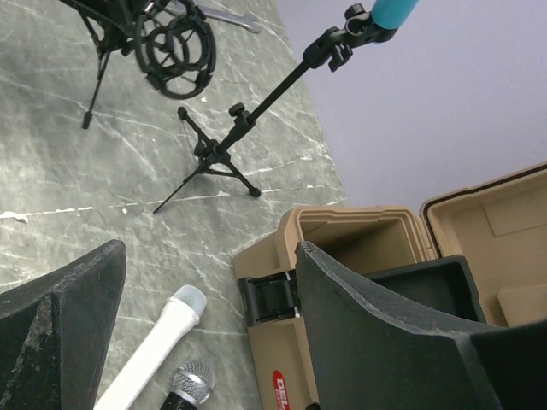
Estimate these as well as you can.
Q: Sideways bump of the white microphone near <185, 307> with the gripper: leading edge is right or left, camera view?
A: left
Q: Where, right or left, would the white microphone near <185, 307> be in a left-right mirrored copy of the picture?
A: right
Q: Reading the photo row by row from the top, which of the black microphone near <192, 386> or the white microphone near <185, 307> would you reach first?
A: the white microphone
